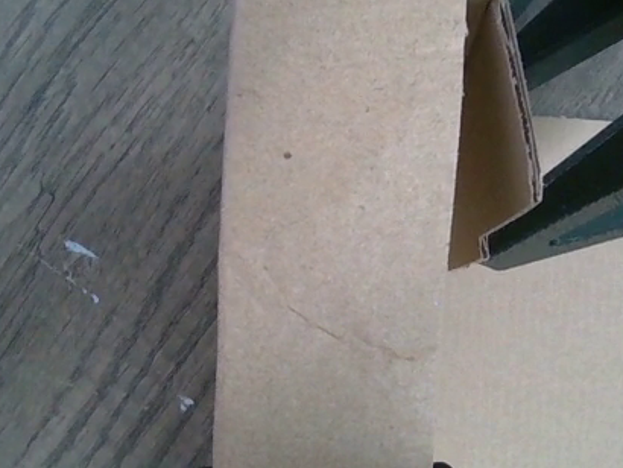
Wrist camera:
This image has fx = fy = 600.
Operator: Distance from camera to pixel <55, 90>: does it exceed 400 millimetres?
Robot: No.
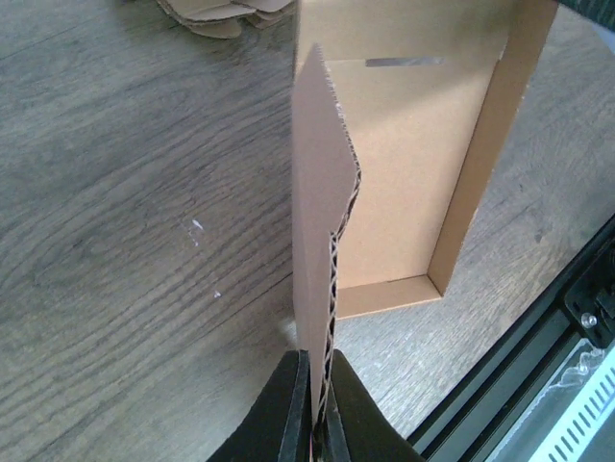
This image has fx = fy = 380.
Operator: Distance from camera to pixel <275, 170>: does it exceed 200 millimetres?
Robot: Yes.
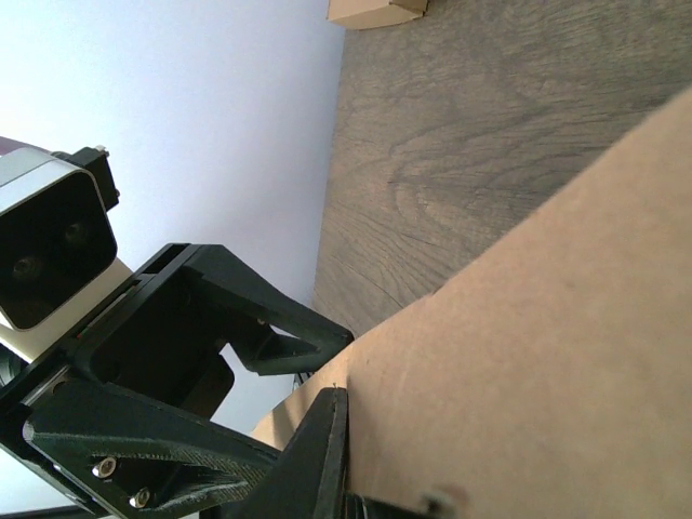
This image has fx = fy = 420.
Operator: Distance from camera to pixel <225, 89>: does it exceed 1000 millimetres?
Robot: No.
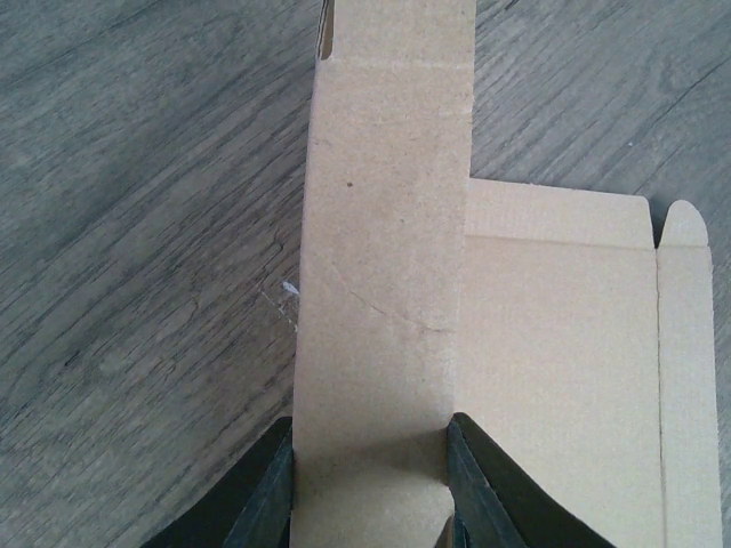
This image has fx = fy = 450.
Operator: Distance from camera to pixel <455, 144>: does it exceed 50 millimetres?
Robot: Yes.
